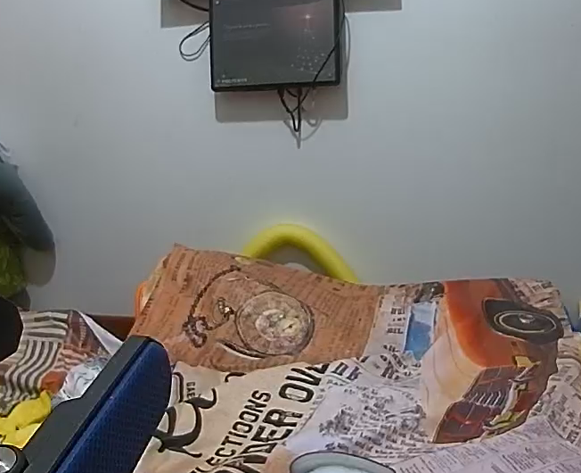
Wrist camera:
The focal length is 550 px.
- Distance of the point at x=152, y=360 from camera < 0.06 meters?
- No
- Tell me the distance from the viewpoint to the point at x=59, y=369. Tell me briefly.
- It's 1.14 meters away.
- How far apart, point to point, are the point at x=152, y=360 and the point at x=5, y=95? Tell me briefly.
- 2.07 meters or so.
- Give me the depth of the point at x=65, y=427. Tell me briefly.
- 0.09 meters.
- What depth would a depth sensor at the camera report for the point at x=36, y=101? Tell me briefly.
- About 1.80 meters from the camera.
